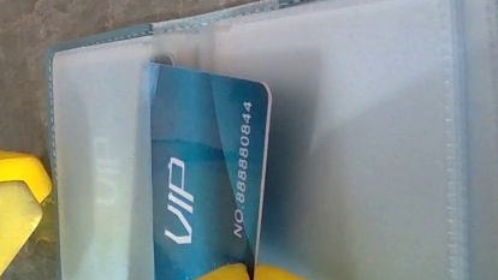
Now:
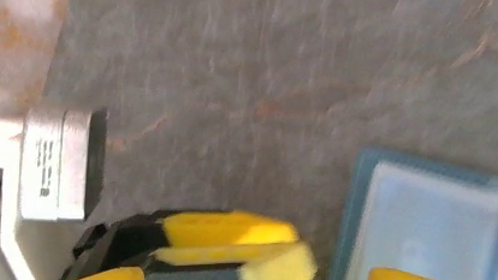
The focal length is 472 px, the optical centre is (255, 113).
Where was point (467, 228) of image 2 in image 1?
[130, 112]
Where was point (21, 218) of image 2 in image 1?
out of view
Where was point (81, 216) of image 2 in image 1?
out of view
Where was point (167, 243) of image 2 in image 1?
out of view
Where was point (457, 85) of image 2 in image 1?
out of view
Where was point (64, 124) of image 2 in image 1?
moved
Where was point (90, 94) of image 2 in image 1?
out of view
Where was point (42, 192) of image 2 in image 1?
out of view
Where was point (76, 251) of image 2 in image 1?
out of view
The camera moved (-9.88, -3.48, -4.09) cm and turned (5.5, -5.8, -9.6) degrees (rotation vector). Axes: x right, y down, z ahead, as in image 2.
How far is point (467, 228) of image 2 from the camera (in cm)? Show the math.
Match in image 1: (130, 112)
Lens distortion: small
Corrected for the turn = (130, 112) rotated by (-5.5, 5.8, 9.6) degrees = (178, 140)
Disparity in x = 178 − 467 = -289 px
Pixels from centre = 178 − 255 = -77 px
Depth = (focal length × move right − pixels from centre × move ahead) ÷ disparity = (472 × (-9.88) − (-77) × (-4.09)) ÷ (-289) = (-4663.36 − 314.93) ÷ (-289) = -4978.29 ÷ (-289) = 17.2 cm
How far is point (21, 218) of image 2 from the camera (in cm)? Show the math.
Match in image 1: out of view, so can't triangulate
Depth ≈ 17.4 cm
